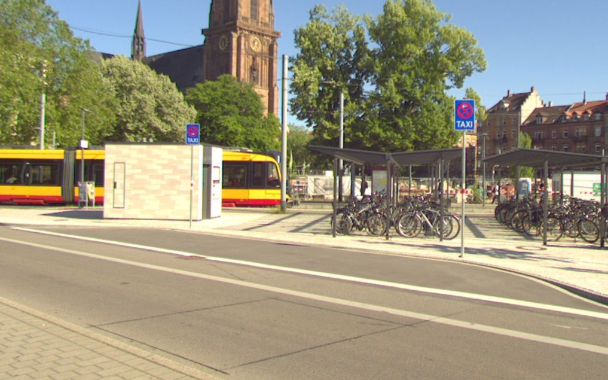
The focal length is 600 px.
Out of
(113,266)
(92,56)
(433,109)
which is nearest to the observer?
(113,266)

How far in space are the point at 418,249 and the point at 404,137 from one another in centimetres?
4349

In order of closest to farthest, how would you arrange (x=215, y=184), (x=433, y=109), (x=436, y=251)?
(x=436, y=251)
(x=215, y=184)
(x=433, y=109)

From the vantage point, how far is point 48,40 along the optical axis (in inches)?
2595

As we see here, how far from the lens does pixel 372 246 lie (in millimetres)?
14545

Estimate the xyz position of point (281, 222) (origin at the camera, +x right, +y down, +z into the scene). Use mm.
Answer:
(-827, 1239, 23634)

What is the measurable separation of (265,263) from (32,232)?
1038 centimetres

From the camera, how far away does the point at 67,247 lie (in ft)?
48.1

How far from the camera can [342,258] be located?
12.3m

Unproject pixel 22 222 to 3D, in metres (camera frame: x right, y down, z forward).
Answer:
(-10.30, 1.15, 22.83)

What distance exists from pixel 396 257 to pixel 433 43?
51.8 m

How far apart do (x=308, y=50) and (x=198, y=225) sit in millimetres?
43828

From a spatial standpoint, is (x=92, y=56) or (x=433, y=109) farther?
(x=92, y=56)

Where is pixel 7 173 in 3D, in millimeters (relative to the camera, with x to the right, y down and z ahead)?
(-17416, -1006, 36630)

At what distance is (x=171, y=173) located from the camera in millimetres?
22598

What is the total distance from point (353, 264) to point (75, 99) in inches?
2357

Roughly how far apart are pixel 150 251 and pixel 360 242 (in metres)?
5.45

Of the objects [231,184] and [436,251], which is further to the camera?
[231,184]

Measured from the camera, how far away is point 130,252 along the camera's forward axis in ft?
44.9

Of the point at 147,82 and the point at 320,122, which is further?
the point at 147,82

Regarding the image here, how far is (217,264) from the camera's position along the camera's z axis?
11719 millimetres

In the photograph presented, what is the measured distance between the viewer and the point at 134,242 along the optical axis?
1570 centimetres

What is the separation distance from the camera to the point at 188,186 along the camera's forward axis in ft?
73.8
